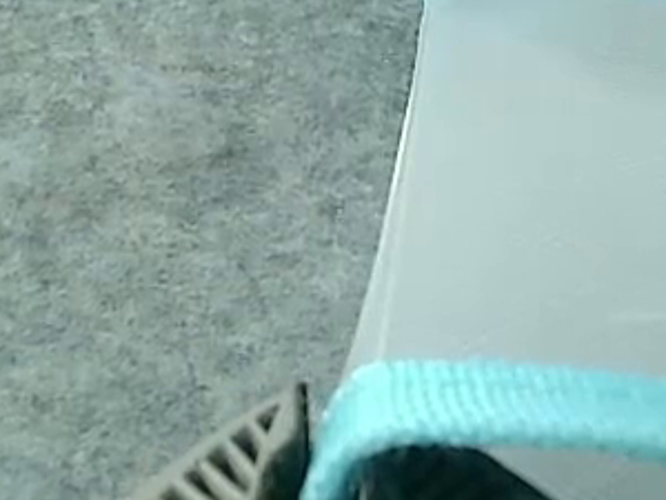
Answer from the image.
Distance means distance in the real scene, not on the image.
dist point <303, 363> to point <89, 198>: 7cm
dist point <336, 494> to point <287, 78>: 17cm
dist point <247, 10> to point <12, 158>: 7cm
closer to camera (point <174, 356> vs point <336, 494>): point <336, 494>
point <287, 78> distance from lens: 26cm
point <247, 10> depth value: 28cm
